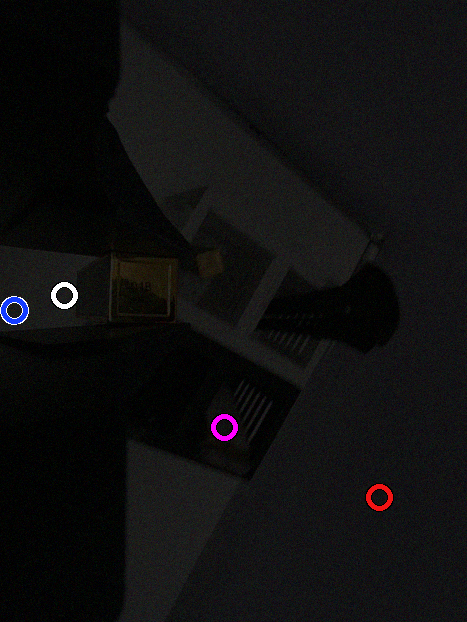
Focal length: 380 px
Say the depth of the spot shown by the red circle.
Approx. 39.5 cm
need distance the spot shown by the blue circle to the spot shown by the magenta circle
Approx. 23.8 cm
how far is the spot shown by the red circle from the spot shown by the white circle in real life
Approx. 39.2 cm
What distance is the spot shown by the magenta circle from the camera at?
Approx. 34.8 cm
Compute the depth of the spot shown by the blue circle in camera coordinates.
Approx. 37.7 cm
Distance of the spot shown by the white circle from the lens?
Approx. 39.4 cm
